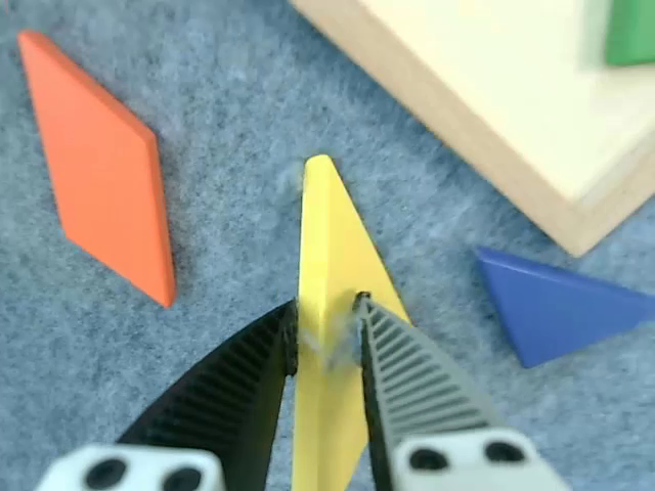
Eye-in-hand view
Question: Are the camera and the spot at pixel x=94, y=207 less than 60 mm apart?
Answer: no

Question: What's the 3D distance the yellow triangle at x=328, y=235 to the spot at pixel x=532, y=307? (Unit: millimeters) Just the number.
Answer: 68

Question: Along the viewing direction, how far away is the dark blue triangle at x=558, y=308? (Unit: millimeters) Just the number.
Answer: 141

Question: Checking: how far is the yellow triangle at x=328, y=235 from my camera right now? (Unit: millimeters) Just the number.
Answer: 121

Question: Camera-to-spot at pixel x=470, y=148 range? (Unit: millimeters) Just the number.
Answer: 119

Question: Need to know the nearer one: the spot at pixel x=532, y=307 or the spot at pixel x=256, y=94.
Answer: spot at pixel x=256, y=94

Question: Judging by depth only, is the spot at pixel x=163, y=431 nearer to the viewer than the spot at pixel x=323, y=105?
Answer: yes

